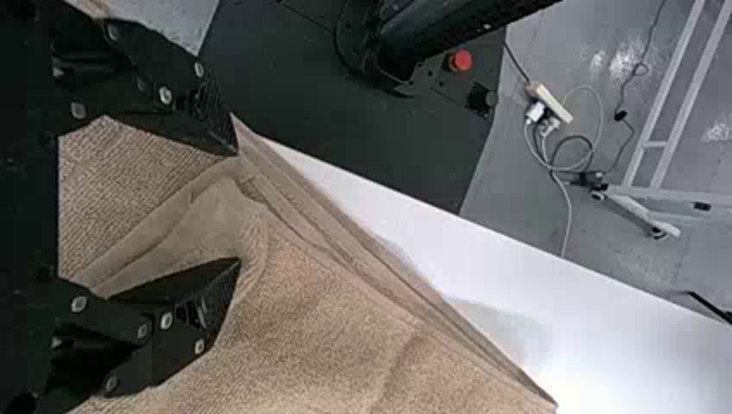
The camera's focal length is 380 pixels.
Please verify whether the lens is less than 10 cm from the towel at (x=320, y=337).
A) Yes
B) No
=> B)
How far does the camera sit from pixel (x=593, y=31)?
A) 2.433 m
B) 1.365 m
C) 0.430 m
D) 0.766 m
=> B)
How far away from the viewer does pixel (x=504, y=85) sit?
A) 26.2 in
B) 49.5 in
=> B)
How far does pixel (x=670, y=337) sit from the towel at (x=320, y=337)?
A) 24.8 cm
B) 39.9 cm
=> B)
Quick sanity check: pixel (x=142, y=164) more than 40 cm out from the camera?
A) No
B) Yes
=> A)
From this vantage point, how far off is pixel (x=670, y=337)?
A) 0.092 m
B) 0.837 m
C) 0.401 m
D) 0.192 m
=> C)
